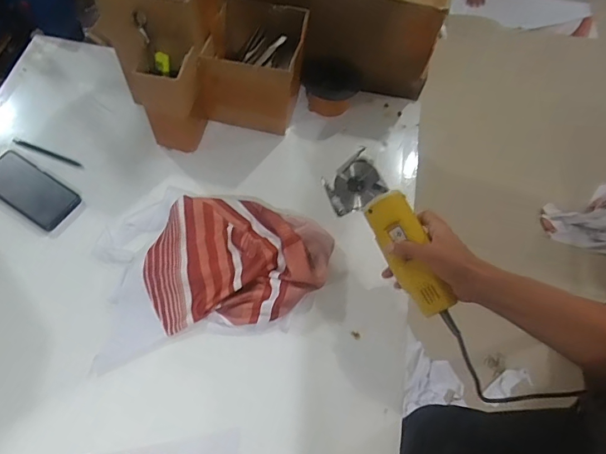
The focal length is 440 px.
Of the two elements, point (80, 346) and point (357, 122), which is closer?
point (80, 346)

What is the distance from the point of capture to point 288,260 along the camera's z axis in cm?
65.1

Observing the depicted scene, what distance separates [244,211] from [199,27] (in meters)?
0.293

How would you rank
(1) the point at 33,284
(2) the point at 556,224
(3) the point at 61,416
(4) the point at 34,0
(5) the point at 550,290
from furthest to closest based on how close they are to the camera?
1. (2) the point at 556,224
2. (4) the point at 34,0
3. (1) the point at 33,284
4. (3) the point at 61,416
5. (5) the point at 550,290

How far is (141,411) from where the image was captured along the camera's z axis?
0.582 metres

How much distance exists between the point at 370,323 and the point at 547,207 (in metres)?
1.364

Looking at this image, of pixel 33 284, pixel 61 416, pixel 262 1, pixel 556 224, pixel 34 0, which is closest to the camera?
pixel 61 416

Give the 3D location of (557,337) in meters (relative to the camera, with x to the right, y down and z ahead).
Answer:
(0.285, 0.124, 0.514)

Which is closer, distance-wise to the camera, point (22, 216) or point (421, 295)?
point (421, 295)

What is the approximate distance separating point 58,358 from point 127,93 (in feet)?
1.628

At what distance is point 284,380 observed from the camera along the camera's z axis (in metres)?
0.622

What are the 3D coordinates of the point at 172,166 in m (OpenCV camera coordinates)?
(-0.231, -0.108, 0.768)

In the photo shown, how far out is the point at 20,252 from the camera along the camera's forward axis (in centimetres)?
66.0

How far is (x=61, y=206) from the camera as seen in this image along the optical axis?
69.6 centimetres

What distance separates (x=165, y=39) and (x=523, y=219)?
1453 mm

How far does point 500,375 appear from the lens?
142.8 centimetres

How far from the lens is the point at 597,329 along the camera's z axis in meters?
0.483

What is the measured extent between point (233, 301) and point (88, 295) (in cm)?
22.0

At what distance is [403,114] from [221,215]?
40.4 centimetres

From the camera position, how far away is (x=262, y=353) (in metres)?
0.634

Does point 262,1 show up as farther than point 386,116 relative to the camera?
No

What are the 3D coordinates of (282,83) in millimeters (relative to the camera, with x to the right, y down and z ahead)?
(-34, -231, 707)

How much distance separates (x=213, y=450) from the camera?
568 millimetres
